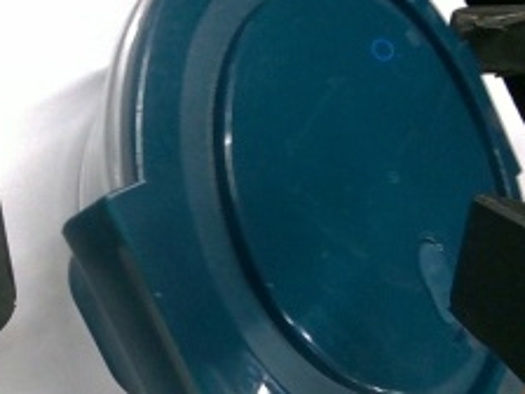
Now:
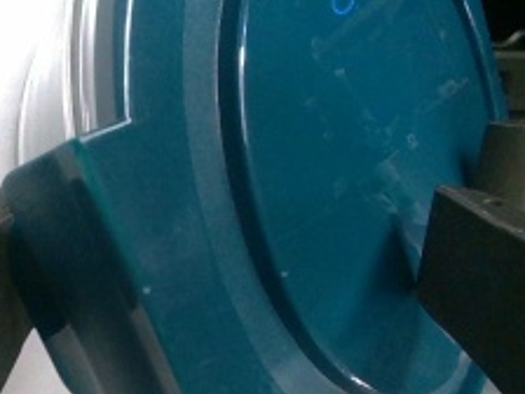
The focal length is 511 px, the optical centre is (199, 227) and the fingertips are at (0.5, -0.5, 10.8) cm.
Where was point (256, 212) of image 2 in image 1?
[245, 245]
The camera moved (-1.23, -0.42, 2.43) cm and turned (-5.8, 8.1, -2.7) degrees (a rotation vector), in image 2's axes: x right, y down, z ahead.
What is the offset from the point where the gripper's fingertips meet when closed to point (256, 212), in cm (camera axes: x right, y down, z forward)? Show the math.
Same point in image 1: (245, 245)
Lens distortion: small
Without the rotation = (245, 245) rotated by (5.8, -8.1, 2.7) degrees = (173, 194)
Shift in x = 173 - 256 = -83 px
Pixels from centre = 173 - 199 = -26 px
Depth = (focal length · move right - pixels from centre · move ahead) / shift = (511 · (-1.23) - (-26) · 2.43) / (-83) = (-628.53 - (-63.18)) / (-83) = -565.35 / (-83) = 6.8 cm
Right of the camera = (x - centre x) · depth / focal length = (256 - 199) · 6.8 / 511 = 0.8 cm
Down from the camera = (y - centre y) · depth / focal length = (212 - 227) · 6.8 / 511 = -0.2 cm
From the fingertips = (right, down, depth) - fingertips = (0.8, -0.2, 6.8) - (0.5, -0.5, 10.8) = (0.3, 0.3, -4.0) cm
Between the fingers? maybe
